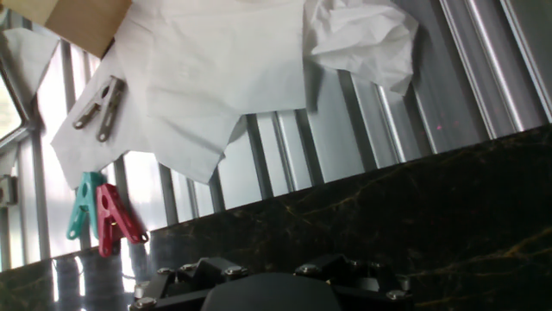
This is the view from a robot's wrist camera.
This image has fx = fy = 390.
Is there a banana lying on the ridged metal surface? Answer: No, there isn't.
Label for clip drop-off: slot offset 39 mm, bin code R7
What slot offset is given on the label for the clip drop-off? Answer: 39 mm
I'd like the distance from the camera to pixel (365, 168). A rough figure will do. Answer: 11 in
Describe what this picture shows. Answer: A camera above a gripper looks down at a ridged silvery surface beside a black marbled one, with white paper or cloth, a few coloured clips and part of a brown box in view.
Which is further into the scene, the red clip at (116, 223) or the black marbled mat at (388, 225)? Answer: the red clip
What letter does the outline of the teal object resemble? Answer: The letter A
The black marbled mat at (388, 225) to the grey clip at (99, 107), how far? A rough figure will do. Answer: 10 in
